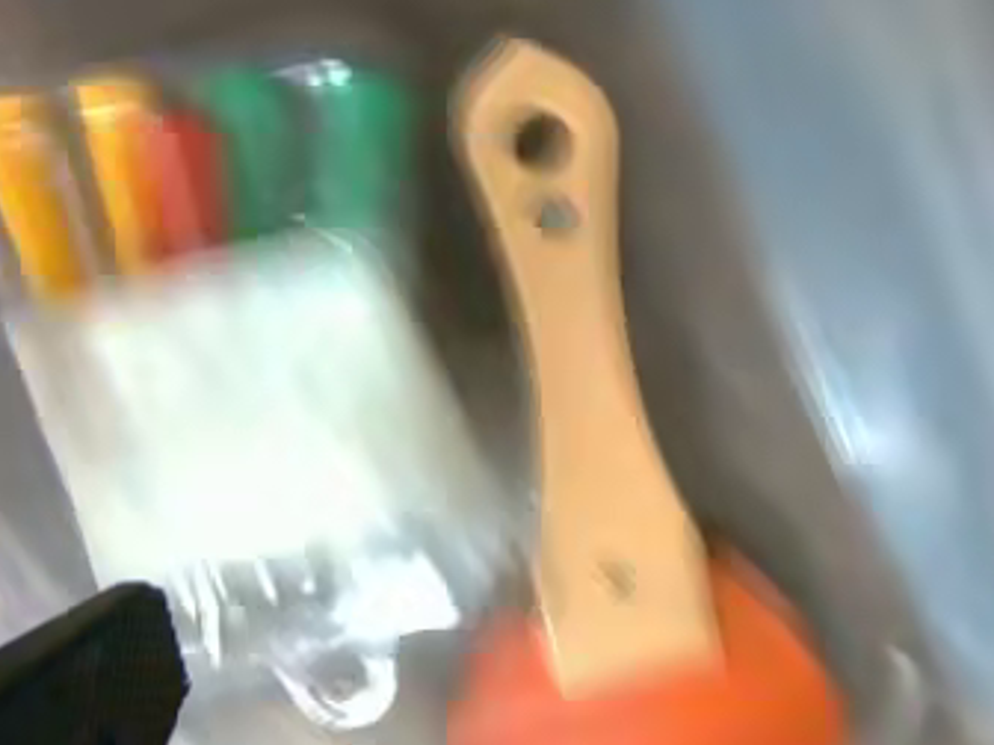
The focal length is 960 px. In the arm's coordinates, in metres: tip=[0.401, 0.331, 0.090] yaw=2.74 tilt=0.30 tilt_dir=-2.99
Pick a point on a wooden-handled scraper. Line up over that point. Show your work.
Wooden-handled scraper: pixel (572, 436)
Going straight down, the gripper lands at: (496, 326)
Offset right in the picture ≈ 0.010 m
Offset up in the picture ≈ -0.012 m
Picture right, in the arm's axes = (cos(yaw), sin(yaw)) = (cos(2.74), sin(2.74)) = (-0.920, 0.391)
Picture up, in the arm's axes = (-sin(yaw), cos(yaw)) = (-0.391, -0.920)
Move = offset right × picture right + offset up × picture up = 0.010 × (-0.920, 0.391) + (-0.012) × (-0.391, -0.920) = (-0.005, 0.015) m
Goal = tip + move = (0.401, 0.331) + (-0.005, 0.015) = (0.396, 0.346) m
Distance to move = √((-0.005)² + 0.015²) = 0.016 m
Lined up before the move (within 0.02 m)? 0.016 < 0.02, so yes
